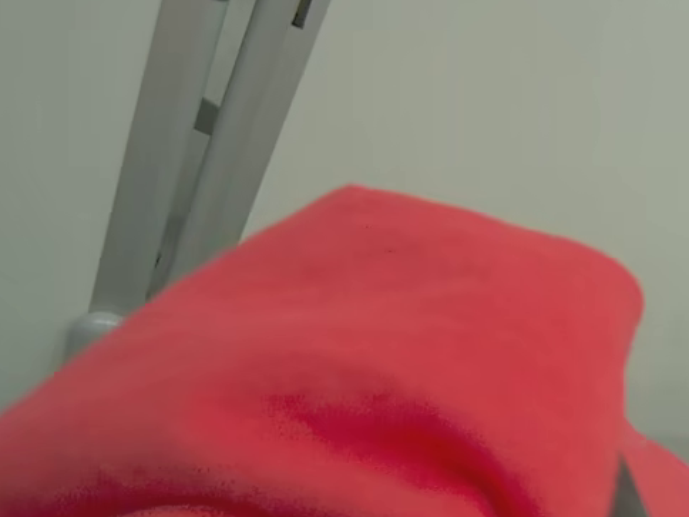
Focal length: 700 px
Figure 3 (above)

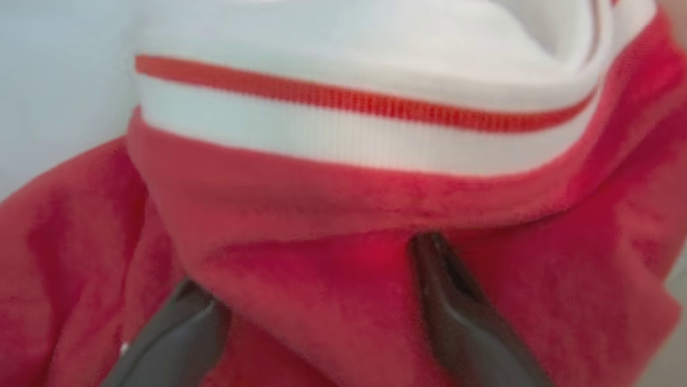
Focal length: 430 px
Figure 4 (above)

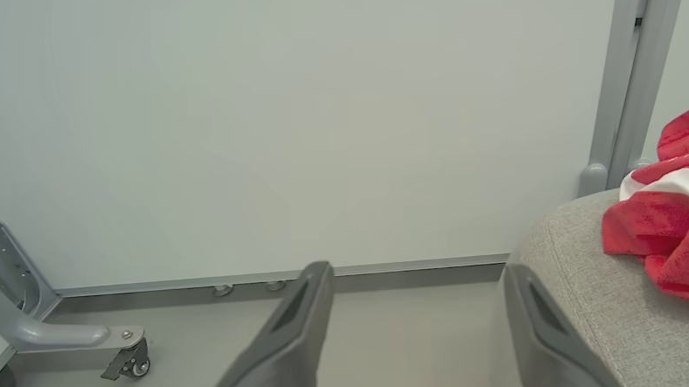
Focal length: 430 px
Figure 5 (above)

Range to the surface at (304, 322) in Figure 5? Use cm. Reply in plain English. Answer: 8.7 centimeters or so.
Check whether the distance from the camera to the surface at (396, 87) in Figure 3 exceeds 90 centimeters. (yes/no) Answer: No.
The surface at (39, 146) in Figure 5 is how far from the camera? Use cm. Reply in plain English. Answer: 68.2 centimeters from the camera.
